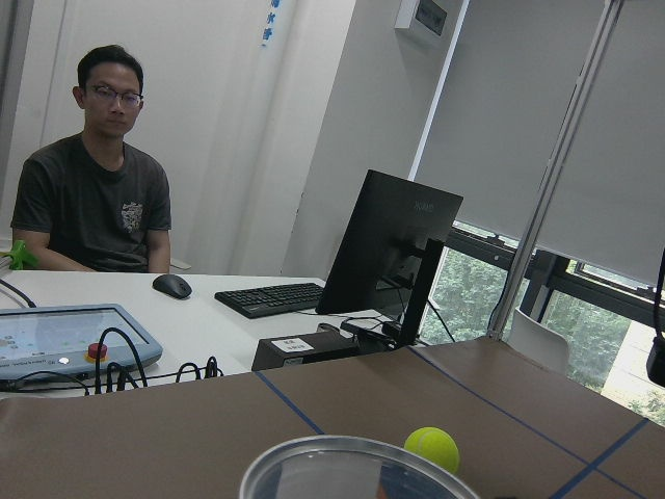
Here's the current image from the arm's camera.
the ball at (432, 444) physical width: 4 centimeters
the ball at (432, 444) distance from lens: 59 centimeters
